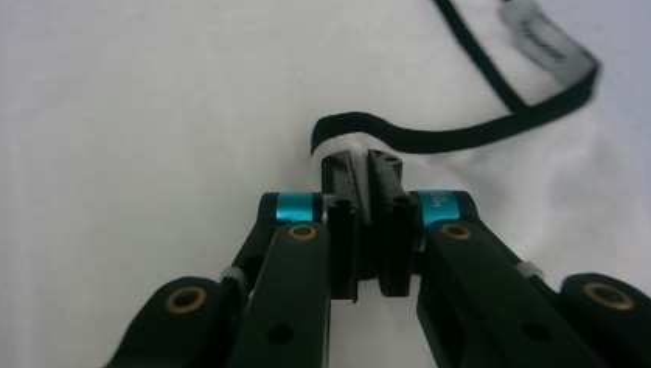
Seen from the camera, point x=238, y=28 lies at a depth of 14.2cm.
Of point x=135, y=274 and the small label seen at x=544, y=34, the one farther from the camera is the small label seen at x=544, y=34.
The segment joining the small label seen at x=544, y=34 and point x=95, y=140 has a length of 20.0cm.
